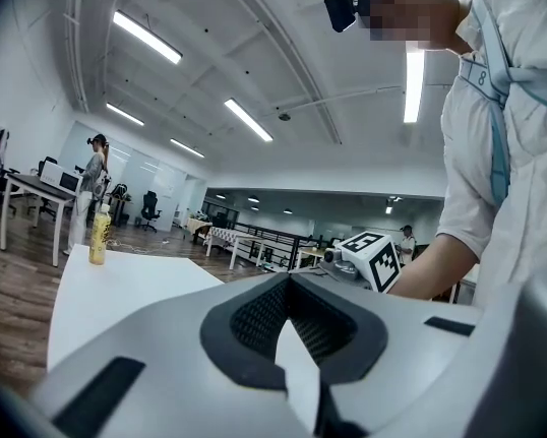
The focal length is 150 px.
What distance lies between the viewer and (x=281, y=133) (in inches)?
132.01

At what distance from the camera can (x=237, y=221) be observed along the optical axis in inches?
216.76

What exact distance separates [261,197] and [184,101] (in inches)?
142.23

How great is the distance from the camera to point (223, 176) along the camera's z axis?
17.106ft

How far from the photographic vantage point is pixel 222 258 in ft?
11.479

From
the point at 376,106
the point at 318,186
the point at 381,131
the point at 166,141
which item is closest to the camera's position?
the point at 376,106

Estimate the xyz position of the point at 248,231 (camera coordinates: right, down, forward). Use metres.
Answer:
(-0.776, 0.384, 4.790)

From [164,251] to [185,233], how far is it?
8.414 ft

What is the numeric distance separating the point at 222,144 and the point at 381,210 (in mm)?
5610

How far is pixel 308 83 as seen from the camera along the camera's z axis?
5.708 ft

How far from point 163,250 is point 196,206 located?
2780 mm

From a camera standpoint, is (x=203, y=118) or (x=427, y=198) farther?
(x=203, y=118)

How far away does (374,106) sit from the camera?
68.68 inches

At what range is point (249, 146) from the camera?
4425 millimetres

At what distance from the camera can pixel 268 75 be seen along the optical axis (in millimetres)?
1851

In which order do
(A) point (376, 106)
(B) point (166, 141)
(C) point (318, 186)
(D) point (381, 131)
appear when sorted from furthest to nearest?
(B) point (166, 141), (C) point (318, 186), (D) point (381, 131), (A) point (376, 106)

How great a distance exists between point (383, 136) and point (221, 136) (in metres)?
4.348

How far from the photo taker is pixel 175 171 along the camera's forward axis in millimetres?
4507

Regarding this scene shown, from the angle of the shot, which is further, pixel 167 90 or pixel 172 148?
pixel 172 148

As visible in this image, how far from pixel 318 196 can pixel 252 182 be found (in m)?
2.051

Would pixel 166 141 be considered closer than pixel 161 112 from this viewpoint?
No

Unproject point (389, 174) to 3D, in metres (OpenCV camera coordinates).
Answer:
(2.202, -0.817, 2.346)

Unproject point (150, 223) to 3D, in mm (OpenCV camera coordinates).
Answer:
(-3781, 202, 4158)
